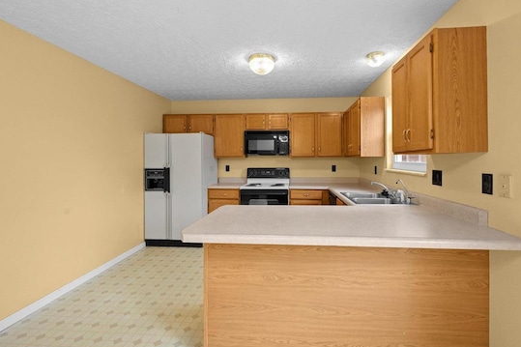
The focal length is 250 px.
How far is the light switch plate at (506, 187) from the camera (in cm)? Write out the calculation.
Edges: (506, 174), (505, 197)
Real size ~ 12.4 cm
Apparent size = sqrt((506 - 505)**2 + (197 - 174)**2) = 23 px
Depth = focal length * real size / apparent size = 250 * 12.4 / 23 = 134.8 cm
